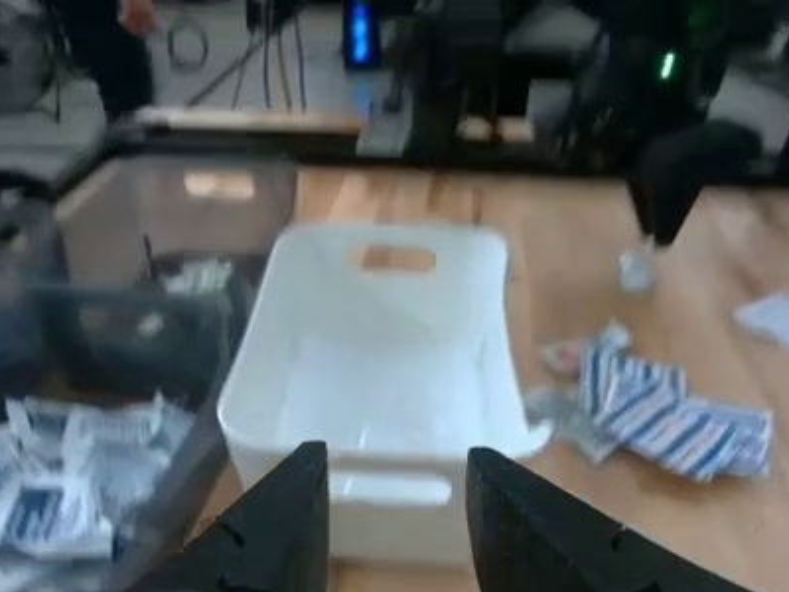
Question: Would a block dropped immediately to the image-left of the blue-striped packet at (750, 421) crowd the space between the blue-striped packet at (750, 421) and the white packet at (46, 521)?
Answer: yes

Question: If tape were laid horizontally from the left edge of the picture, which would it reach using less tape, the blue-striped packet at (750, 421) or the white packet at (46, 521)?
Answer: the white packet

